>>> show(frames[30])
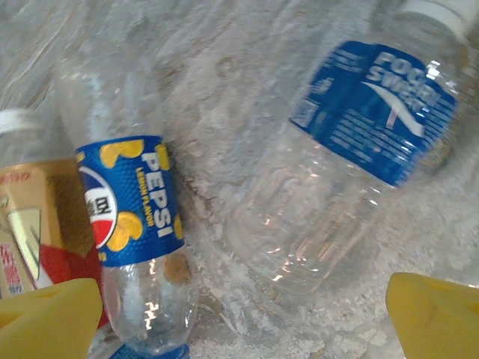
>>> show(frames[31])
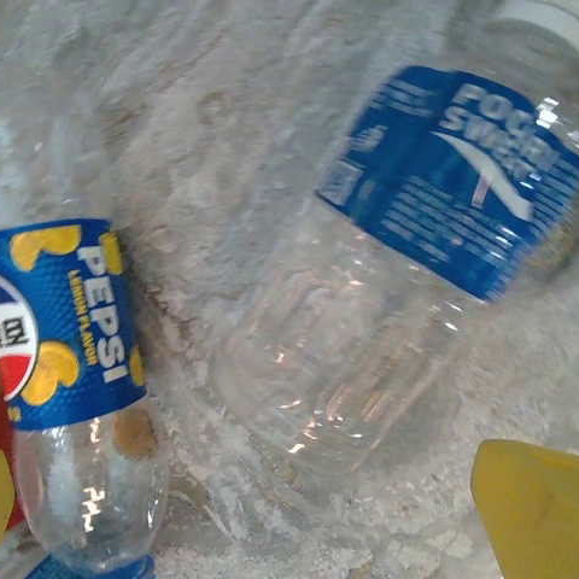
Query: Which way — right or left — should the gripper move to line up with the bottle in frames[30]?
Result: Right
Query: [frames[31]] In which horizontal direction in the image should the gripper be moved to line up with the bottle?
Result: Right
